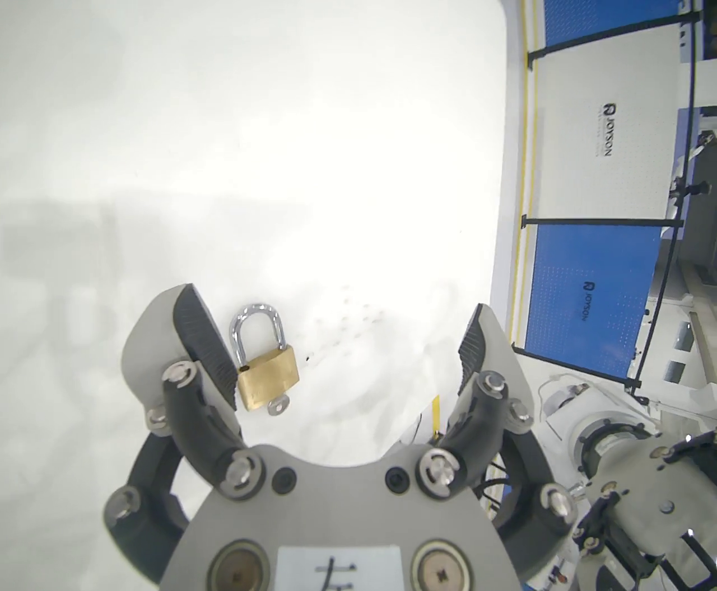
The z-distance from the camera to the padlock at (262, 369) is 187 millimeters.
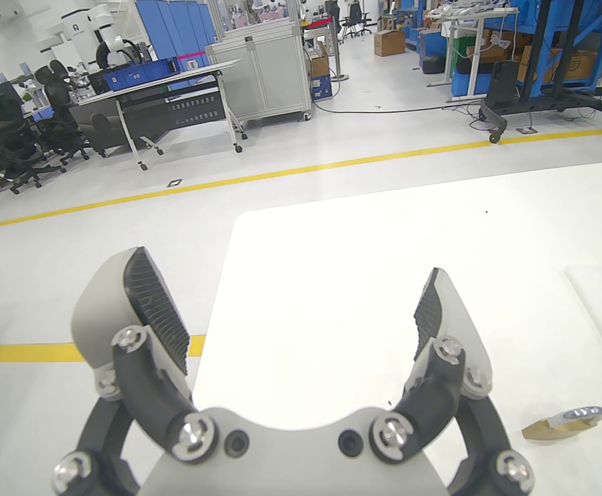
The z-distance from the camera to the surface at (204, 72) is 2411 millimeters.
